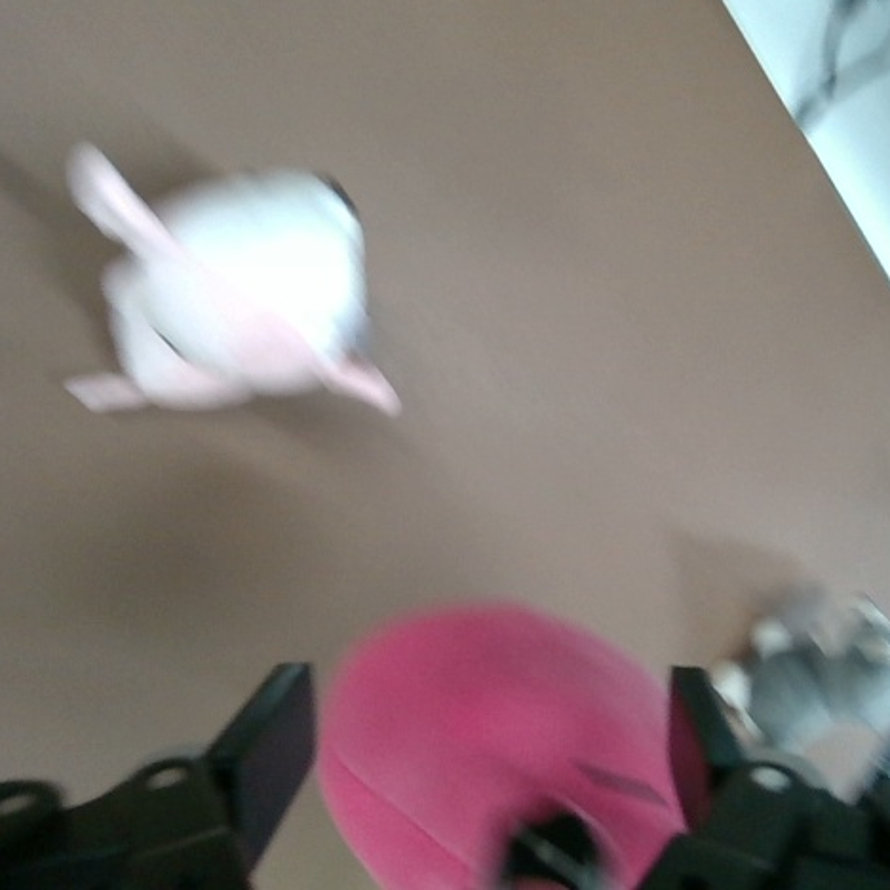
Q: To line the hand up with the pink toy at (478,723), how far left or right, and how far up or down?
A: It needs 0.006 m to the left and 0.022 m down.
Q: What's the range from the camera to the pink toy at (478,723)?
A: The pink toy at (478,723) sits about 0.209 m away.
